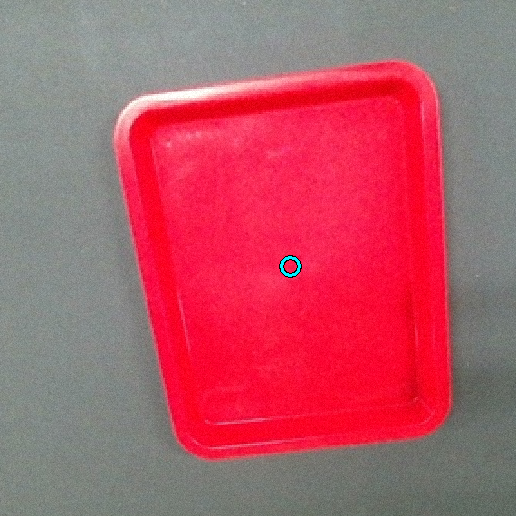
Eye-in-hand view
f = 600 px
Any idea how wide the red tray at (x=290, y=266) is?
Approximately 10.5 inches.
